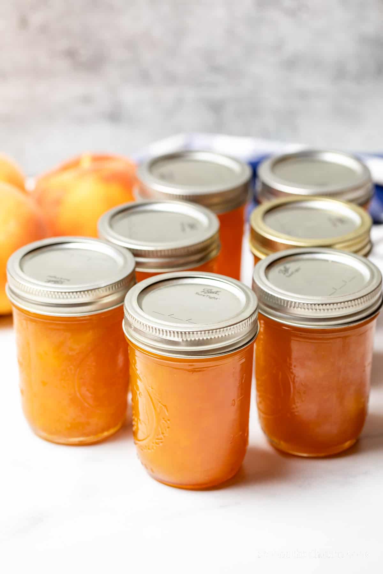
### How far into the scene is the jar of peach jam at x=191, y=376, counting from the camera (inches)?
Roughly 23.8 inches.

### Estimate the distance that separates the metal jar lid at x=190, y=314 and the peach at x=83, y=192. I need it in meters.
0.274 meters

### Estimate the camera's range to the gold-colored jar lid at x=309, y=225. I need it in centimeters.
It's about 73.2 centimeters away.

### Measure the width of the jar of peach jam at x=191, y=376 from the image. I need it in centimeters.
Looks like 6.2 centimeters.

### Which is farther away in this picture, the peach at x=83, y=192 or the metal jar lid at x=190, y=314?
The peach.

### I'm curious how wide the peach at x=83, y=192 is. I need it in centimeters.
Roughly 7.6 centimeters.

